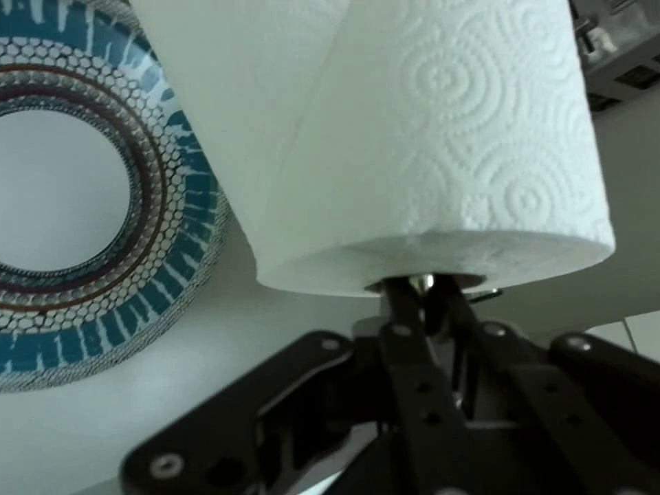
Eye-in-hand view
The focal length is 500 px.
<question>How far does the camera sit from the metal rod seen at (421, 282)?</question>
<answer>163 millimetres</answer>
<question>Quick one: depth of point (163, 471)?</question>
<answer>81 millimetres</answer>
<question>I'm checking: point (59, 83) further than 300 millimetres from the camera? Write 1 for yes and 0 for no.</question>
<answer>1</answer>
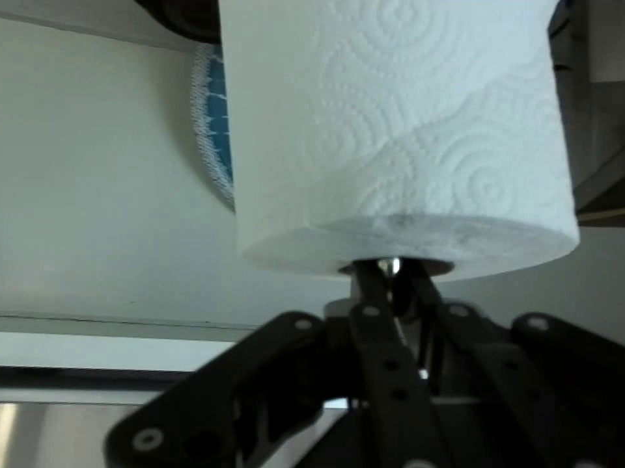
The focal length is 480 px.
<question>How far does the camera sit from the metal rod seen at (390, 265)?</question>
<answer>164 millimetres</answer>
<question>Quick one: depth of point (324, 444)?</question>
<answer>85 millimetres</answer>
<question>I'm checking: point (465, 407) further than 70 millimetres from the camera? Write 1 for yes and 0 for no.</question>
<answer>1</answer>
